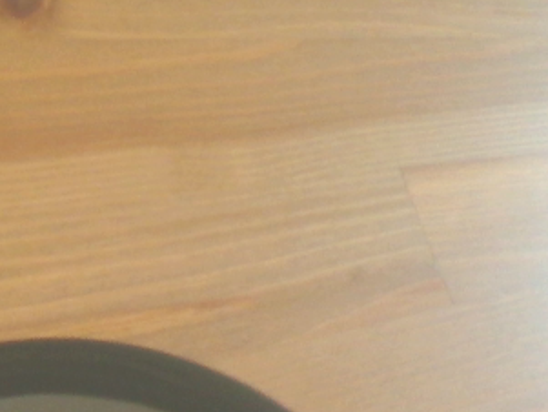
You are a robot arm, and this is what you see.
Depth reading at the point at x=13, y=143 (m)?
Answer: 0.273 m
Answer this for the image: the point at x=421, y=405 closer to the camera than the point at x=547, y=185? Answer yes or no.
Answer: yes
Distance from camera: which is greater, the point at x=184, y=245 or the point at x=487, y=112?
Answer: the point at x=487, y=112
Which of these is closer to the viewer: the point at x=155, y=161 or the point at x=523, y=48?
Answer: the point at x=155, y=161
